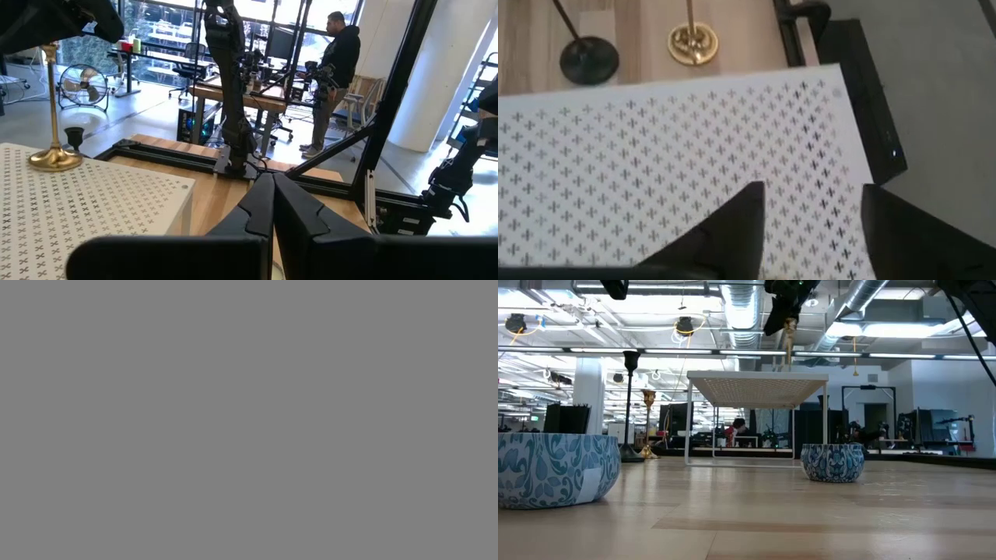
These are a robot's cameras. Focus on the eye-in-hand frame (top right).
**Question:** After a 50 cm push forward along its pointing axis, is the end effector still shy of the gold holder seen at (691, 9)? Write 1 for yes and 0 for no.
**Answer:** 0

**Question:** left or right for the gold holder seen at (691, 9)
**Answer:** Left.

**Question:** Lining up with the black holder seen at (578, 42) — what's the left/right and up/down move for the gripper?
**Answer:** 25.7 cm left, then 1.1 cm up.

